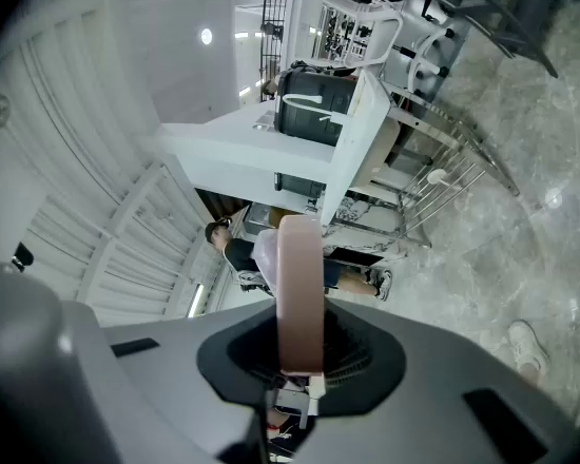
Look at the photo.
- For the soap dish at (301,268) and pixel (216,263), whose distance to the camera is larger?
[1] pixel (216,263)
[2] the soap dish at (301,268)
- 1
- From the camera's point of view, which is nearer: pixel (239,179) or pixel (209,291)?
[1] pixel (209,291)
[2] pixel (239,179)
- 2
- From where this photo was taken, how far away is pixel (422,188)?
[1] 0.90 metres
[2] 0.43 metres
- 1
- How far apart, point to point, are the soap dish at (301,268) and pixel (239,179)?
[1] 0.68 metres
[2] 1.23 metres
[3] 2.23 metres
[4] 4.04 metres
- 3
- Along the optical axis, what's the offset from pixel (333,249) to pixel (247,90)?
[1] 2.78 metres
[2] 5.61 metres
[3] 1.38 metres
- 1
